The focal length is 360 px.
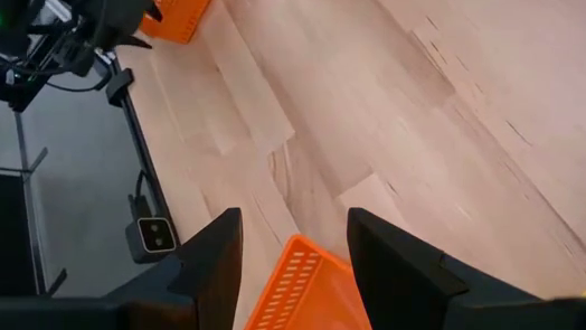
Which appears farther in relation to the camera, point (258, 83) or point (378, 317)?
point (258, 83)

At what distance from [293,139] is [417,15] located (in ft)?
0.535

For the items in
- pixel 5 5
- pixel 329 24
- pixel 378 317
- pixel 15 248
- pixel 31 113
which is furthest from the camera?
pixel 31 113

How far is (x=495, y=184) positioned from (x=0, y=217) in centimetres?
245.9

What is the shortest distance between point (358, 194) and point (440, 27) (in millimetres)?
163

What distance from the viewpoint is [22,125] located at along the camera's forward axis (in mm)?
2367

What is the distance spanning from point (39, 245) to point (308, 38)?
2.255 meters

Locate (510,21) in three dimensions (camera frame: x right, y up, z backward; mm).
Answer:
(173, 115, -301)

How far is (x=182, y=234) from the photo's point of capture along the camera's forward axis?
433mm

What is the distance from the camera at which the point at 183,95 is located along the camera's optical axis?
0.468 meters

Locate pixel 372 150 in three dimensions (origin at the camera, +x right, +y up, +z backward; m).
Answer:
(0.072, 0.013, -0.339)

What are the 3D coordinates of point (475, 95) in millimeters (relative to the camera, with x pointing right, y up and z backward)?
(148, 56, -305)

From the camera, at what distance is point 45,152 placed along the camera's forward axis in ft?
7.077

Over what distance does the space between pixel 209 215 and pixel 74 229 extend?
1844 mm

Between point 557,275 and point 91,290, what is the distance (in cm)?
196.8

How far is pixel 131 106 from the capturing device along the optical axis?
519 millimetres

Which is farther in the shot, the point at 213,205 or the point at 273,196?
the point at 213,205

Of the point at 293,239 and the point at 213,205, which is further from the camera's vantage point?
the point at 213,205

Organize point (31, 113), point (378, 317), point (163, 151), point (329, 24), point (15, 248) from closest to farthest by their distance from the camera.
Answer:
1. point (378, 317)
2. point (329, 24)
3. point (163, 151)
4. point (15, 248)
5. point (31, 113)

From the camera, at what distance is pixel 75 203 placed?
6.270ft

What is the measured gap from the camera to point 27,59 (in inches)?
25.89

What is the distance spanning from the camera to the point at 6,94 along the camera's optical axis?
64.9 cm

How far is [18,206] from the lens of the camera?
2.039 m
